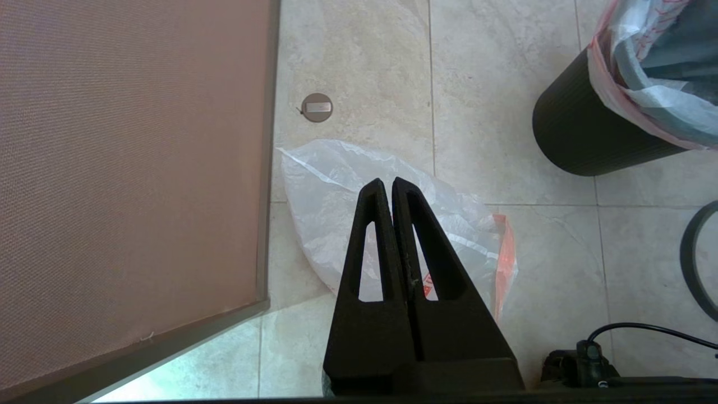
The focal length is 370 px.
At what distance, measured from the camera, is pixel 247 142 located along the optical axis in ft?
1.761

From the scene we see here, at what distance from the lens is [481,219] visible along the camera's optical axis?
1.979 ft

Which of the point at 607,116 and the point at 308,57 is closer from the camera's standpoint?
the point at 607,116

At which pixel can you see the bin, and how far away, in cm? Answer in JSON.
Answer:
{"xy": [583, 139], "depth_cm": 57.0}

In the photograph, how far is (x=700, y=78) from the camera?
54.7 centimetres

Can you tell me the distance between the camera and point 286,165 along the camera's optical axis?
1.571 ft

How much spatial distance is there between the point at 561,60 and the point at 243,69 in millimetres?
635

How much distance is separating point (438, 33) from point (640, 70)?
16.54 inches

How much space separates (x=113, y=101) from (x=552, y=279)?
0.689 m

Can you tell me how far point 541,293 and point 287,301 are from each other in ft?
1.471

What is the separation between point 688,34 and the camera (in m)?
0.536

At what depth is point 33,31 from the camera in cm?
21.0

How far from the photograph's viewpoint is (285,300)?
0.622 metres

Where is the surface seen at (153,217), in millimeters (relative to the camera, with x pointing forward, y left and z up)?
(311, 174, -10)

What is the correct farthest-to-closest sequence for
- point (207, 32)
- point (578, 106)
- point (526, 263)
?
1. point (526, 263)
2. point (578, 106)
3. point (207, 32)

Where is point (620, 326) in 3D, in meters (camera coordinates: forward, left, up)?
(0.644, -0.466, -0.215)

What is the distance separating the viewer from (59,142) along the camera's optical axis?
8.73 inches

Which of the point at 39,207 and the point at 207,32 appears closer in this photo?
the point at 39,207
